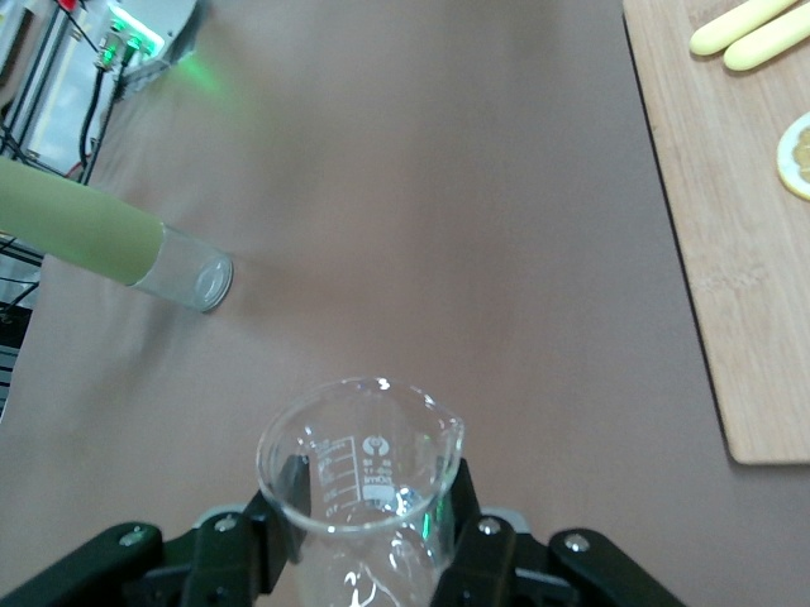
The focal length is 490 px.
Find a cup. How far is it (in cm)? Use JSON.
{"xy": [367, 512], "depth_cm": 17.6}
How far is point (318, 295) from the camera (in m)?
0.443
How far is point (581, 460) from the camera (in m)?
0.282
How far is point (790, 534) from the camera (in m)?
0.225
